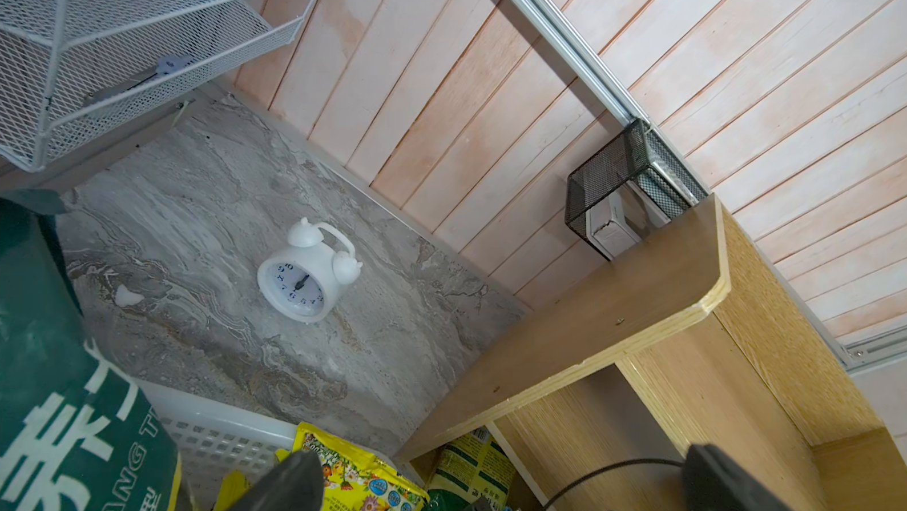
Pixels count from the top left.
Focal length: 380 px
From the hand's current position, the teal-and-orange fertilizer bag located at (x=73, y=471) is to the left.
From the hand's current position, the white alarm clock is to the left.
The approach-axis offset between the TCP and the white alarm clock is 0.295m.
In the wrist camera image, pointing straight at the teal-and-orange fertilizer bag requires the gripper to move down.
Projected onto the approach axis, the distance from the fingertips to the teal-and-orange fertilizer bag comes to 0.031m.
